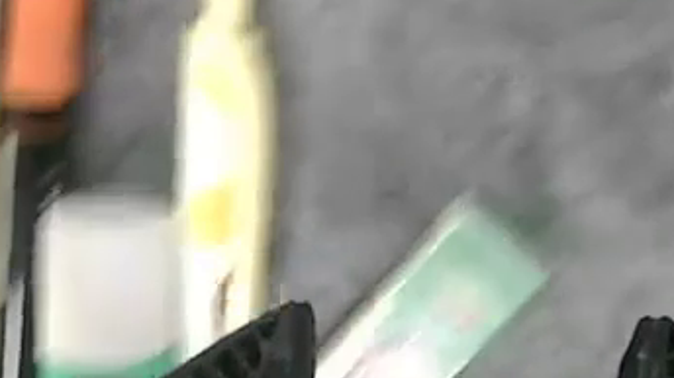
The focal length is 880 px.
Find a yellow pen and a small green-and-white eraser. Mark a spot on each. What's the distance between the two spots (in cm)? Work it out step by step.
Yellow pen: at (226, 143), depth ≈ 13.3 cm
Small green-and-white eraser: at (404, 335), depth ≈ 13.4 cm
Difference in the image plane ≈ 4.0 cm
Depth difference = 13.4 - 13.3 = 0.1 cm
Straight-line distance = √(difference in the image plane² + depth difference²) = √(4.0² + 0.1²) = 4.0 cm
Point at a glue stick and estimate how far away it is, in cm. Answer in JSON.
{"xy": [108, 302], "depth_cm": 13.3}
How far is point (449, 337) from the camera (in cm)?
13.3
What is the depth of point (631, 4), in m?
0.134
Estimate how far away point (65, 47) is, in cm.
13.3
